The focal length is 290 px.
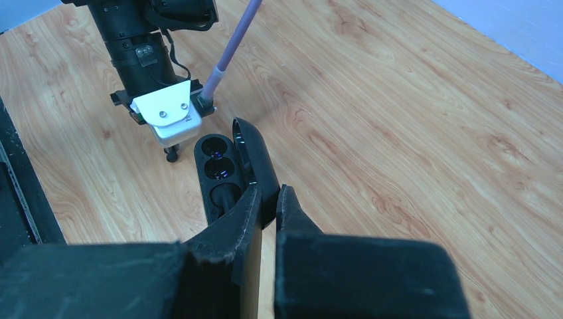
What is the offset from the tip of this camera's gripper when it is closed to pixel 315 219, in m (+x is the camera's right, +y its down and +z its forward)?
(0.054, 0.063, 0.224)

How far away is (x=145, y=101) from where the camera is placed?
26.9 centimetres

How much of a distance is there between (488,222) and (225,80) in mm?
428

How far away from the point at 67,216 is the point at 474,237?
54.2 cm

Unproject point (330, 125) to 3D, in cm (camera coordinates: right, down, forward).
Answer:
(7.8, -4.8, 42.6)

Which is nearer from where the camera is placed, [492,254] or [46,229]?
[492,254]

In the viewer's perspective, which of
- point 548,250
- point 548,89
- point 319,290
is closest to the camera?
point 319,290

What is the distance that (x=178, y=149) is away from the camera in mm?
413

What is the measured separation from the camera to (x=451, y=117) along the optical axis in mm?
418

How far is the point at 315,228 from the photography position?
0.287 feet

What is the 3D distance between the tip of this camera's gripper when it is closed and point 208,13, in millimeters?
216

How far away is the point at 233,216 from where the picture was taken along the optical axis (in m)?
0.099

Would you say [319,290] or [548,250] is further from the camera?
[548,250]

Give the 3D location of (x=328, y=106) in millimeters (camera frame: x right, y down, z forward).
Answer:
(78, -80, 440)

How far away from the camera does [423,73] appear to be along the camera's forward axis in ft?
1.483

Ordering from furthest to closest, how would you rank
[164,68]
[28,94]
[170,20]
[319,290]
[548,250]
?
1. [28,94]
2. [548,250]
3. [164,68]
4. [170,20]
5. [319,290]

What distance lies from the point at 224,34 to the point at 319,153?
28.5 centimetres

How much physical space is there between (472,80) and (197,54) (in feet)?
1.485

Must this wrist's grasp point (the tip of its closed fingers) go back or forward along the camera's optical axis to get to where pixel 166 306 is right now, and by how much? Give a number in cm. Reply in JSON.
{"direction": "back", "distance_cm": 11.6}

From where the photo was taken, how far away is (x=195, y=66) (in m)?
0.488

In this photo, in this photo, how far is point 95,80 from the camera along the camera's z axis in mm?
490

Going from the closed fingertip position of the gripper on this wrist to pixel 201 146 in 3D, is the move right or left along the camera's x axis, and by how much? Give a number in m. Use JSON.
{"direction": "left", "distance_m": 0.037}

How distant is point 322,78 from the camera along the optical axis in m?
0.461

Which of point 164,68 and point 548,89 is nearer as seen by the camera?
point 164,68

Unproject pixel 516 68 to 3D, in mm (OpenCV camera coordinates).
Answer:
(376, -141, 445)

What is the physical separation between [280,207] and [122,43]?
0.260 m

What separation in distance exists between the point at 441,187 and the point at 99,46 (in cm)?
61.9
